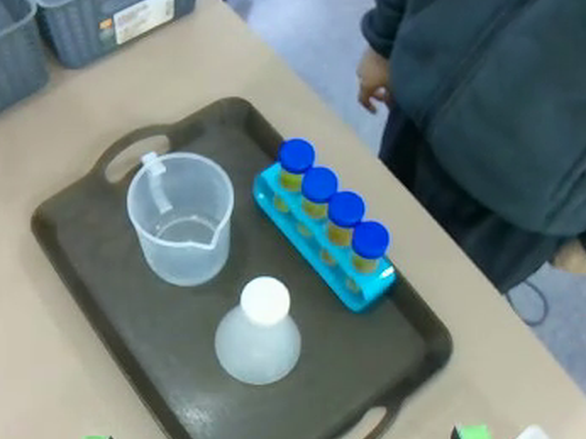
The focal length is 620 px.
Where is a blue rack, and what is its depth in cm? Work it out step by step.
Location: (359, 288)
Edges: (258, 175), (380, 297)
Size in pixels = sqrt((380 - 258)^2 + (297 - 175)^2) = 173 px
Physical size: about 17.6 cm
Depth = focal length * physical size / size in pixels = 620 * 17.6 / 173 = 63.1 cm
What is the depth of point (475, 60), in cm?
60.3
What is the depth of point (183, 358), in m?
0.602
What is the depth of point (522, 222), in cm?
67.6
